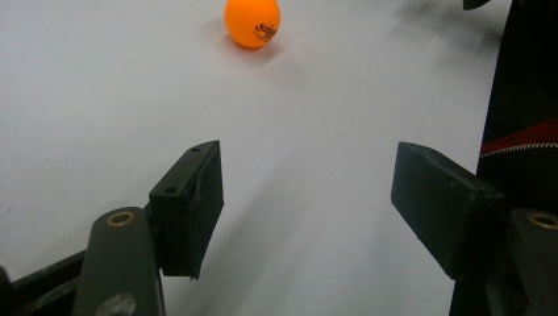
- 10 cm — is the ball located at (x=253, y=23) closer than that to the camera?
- nope
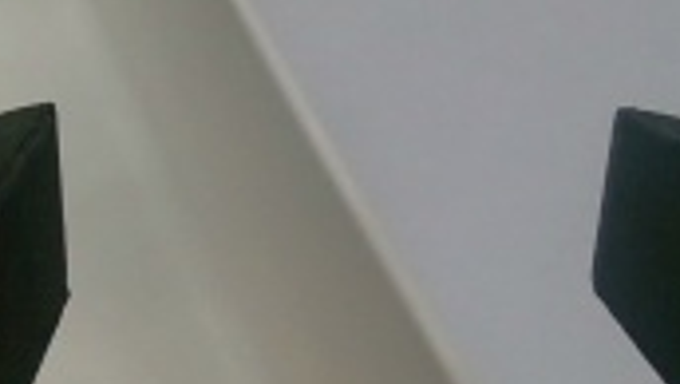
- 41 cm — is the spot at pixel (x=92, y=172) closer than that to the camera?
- yep
